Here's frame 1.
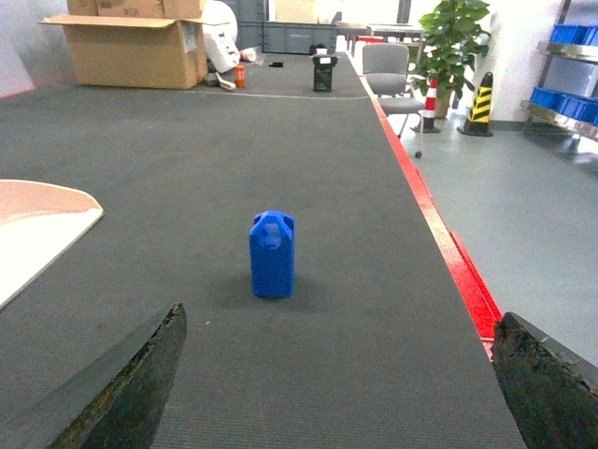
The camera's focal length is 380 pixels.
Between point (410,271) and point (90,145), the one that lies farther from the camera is point (90,145).
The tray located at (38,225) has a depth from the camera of 54 centimeters.
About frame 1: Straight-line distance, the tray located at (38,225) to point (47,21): 121 centimeters.
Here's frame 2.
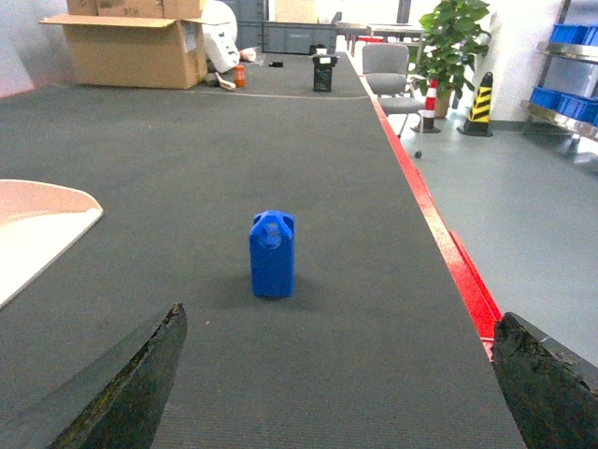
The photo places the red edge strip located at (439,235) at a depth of 57 centimeters.
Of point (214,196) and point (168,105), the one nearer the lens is point (214,196).
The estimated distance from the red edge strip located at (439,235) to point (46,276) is 53 centimeters.
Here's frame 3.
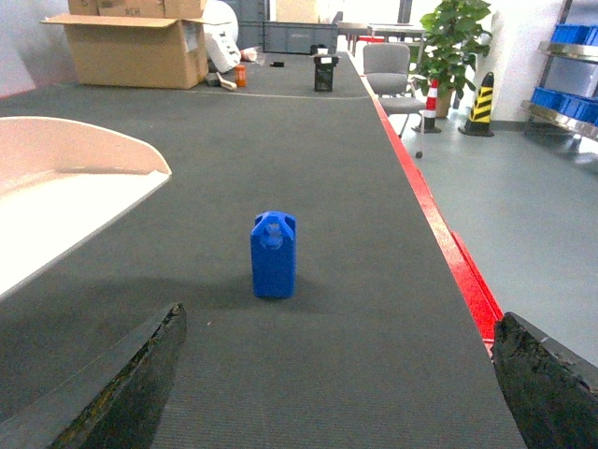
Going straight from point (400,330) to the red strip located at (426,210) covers 31 centimeters.
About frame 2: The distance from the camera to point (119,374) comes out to 7 centimeters.
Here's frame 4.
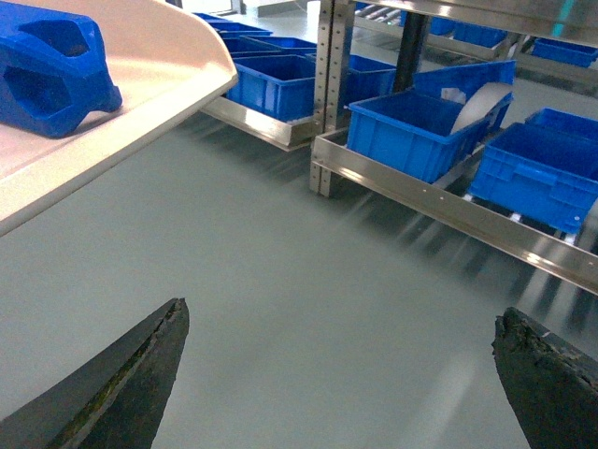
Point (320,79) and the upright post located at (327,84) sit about 4 centimeters from each other.
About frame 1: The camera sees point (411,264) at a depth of 50 centimeters.
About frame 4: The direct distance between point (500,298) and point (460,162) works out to 49 centimeters.
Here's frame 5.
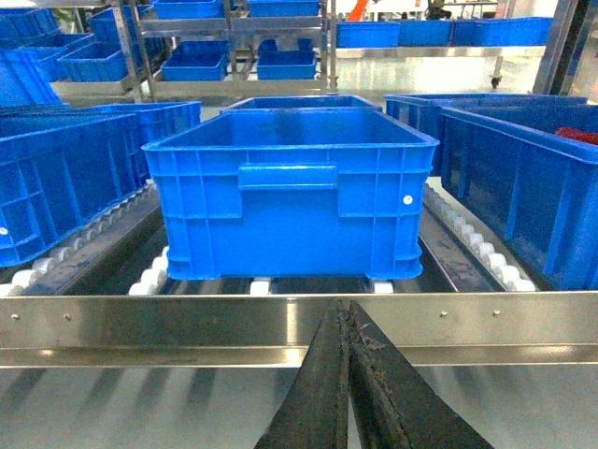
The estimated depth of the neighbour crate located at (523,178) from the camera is 49 centimeters.
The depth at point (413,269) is 44 centimeters.
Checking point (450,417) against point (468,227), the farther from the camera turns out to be point (468,227).
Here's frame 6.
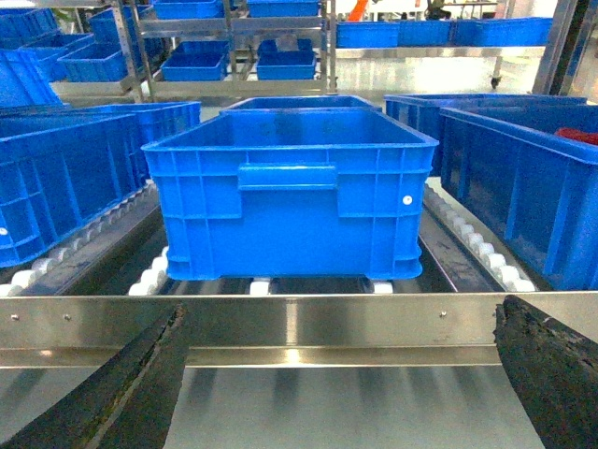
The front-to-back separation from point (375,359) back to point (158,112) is 47 centimeters.
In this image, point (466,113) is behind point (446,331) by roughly 28 centimeters.
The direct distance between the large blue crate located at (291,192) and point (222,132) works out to 40 centimeters.
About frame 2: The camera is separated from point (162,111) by 119 centimeters.
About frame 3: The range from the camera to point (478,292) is 45 centimeters.
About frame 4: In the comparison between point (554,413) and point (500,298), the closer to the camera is point (554,413).
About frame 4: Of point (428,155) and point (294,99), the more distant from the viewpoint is point (294,99).
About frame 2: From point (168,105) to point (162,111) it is 8 centimeters.
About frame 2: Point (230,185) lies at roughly 71 centimeters from the camera.
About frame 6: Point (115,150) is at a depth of 72 centimeters.
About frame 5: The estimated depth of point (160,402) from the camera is 70 centimeters.
